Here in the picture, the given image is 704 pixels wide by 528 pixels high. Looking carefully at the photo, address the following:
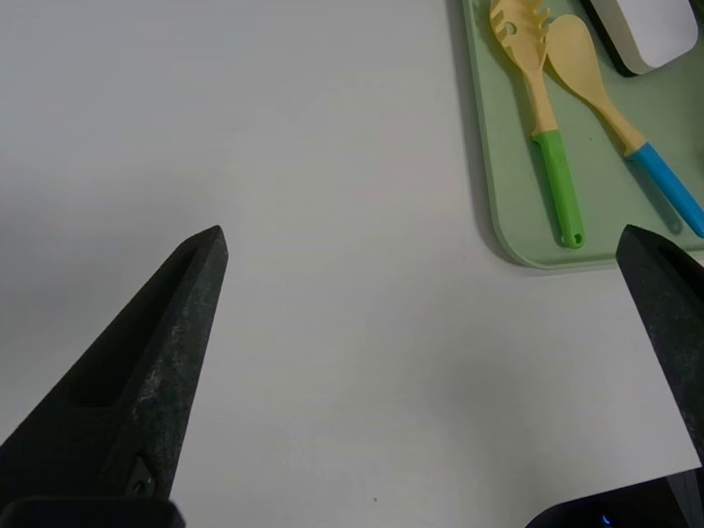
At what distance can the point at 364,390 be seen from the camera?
298mm

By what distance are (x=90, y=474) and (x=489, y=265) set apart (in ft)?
0.93

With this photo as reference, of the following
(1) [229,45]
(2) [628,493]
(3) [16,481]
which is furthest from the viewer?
(2) [628,493]

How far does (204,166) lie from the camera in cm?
29.2

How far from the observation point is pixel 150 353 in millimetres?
85

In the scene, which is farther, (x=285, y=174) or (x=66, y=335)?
(x=285, y=174)

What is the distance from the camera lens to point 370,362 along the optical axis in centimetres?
30.0

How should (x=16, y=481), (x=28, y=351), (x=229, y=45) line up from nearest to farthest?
(x=16, y=481), (x=28, y=351), (x=229, y=45)

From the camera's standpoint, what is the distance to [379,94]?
12.62 inches

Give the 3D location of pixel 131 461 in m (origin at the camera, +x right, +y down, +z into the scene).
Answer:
(-0.031, 0.028, 0.077)

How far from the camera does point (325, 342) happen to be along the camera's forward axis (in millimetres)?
296

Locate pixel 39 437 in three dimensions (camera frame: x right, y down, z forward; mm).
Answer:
(-42, 23, 72)

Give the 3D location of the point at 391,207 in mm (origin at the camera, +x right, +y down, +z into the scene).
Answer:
(24, -34, 314)

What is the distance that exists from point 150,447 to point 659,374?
35.6 cm

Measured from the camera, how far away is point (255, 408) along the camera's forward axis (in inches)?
11.14

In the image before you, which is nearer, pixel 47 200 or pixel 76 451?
pixel 76 451

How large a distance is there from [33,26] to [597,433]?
1.321 ft

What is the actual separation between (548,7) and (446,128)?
12.2 cm

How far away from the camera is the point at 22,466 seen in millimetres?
69

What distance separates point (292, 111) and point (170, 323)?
23.8 cm

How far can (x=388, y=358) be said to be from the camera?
11.93 inches

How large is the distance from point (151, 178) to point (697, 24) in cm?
40.8
